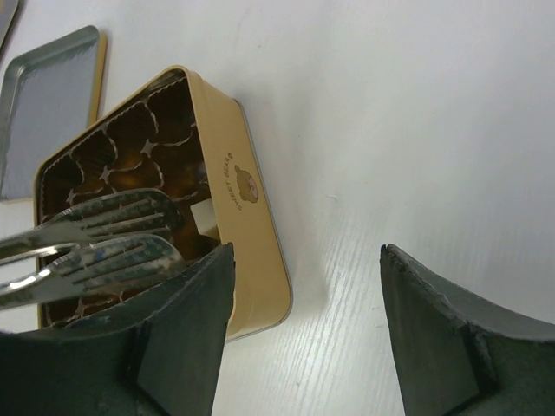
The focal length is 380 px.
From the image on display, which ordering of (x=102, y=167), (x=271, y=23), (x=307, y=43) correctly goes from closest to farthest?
(x=307, y=43)
(x=271, y=23)
(x=102, y=167)

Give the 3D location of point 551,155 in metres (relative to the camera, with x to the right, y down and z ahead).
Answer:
(0.141, -0.027, 0.179)

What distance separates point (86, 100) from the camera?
0.410 meters

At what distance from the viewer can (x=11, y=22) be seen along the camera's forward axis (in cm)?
54.4

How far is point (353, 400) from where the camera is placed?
0.699 feet

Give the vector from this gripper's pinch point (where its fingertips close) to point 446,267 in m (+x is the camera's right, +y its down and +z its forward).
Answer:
(0.081, 0.015, 0.049)

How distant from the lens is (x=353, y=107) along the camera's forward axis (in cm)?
24.5

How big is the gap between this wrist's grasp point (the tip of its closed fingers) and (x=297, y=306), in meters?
0.105

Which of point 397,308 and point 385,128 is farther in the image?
point 385,128

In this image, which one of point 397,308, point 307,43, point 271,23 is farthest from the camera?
point 271,23

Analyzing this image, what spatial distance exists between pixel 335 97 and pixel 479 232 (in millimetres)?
128

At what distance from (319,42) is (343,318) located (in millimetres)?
192

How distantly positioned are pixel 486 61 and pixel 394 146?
7.0 centimetres

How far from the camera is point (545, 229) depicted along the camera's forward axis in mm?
176

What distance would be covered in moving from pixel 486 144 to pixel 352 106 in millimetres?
88

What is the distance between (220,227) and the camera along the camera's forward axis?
213 mm

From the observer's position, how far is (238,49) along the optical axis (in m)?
0.310

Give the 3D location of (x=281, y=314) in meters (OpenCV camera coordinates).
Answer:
(0.003, 0.068, 0.239)

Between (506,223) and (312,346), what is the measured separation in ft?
0.438

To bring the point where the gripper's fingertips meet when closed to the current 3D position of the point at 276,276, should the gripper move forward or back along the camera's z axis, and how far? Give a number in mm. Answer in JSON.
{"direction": "forward", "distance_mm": 89}

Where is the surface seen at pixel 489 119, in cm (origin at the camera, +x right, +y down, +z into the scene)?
(11.8, -5.0, 19.9)

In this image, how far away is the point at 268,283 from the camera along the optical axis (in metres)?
0.228

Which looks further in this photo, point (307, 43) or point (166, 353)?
point (307, 43)

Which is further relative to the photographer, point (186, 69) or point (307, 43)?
point (307, 43)

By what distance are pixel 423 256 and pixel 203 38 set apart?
0.864 feet

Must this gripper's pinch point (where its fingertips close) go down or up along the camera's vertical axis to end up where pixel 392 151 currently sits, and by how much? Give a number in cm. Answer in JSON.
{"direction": "up", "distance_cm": 5.2}

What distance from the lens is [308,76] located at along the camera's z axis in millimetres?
269
